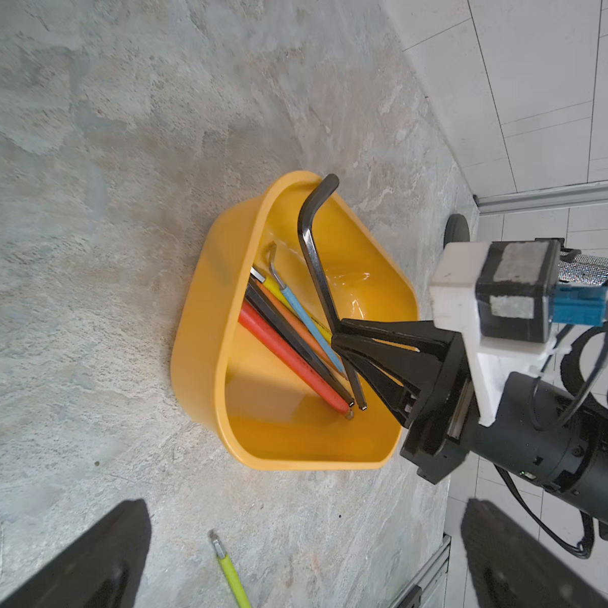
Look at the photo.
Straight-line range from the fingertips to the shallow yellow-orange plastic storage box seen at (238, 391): 160 mm.
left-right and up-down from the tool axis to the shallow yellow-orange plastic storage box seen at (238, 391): Left by 50 mm, then down by 67 mm.
